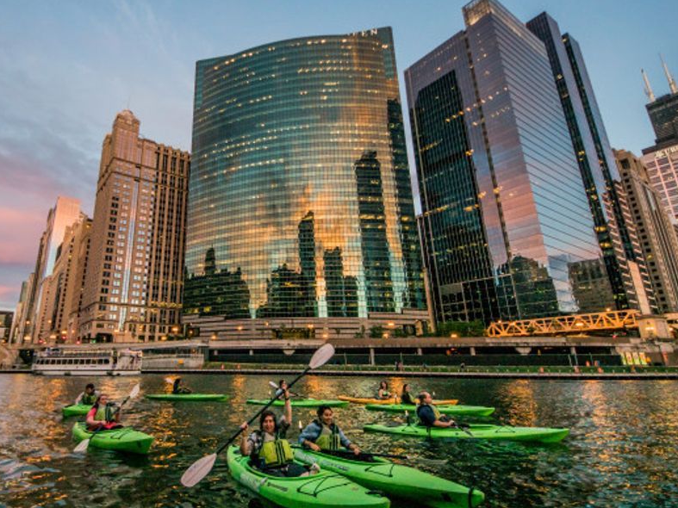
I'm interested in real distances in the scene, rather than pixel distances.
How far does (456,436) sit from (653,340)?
74912mm

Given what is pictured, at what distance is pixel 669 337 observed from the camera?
7636 cm

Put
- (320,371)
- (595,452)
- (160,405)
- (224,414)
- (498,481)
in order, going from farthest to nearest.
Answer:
(320,371) > (160,405) > (224,414) > (595,452) > (498,481)

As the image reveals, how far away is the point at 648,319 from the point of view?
78082mm

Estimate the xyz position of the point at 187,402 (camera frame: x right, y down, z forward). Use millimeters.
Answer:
(-12031, 11686, 30324)

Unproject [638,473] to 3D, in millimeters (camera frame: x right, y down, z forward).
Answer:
(8692, 6523, 12894)

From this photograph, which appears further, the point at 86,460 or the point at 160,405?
the point at 160,405

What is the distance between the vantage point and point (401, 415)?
25.1 meters

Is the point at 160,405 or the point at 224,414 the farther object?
the point at 160,405

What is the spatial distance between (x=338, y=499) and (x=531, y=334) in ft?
280

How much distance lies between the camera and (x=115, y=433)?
1467 cm

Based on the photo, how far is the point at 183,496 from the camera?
33.0 ft

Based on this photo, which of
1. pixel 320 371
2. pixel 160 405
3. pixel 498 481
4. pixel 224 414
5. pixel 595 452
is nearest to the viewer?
pixel 498 481

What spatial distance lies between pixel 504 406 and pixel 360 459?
68.5 feet

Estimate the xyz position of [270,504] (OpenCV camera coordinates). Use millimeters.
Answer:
(-1736, 6088, 9552)

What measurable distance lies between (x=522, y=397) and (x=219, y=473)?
2829 cm

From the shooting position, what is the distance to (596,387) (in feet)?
135

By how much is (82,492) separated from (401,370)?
5633 centimetres

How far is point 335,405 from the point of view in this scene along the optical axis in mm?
29296

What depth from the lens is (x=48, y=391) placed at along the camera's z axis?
40478 mm

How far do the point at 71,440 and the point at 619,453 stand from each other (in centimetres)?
2175

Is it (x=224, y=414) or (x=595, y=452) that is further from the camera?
(x=224, y=414)

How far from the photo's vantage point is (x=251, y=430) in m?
20.2
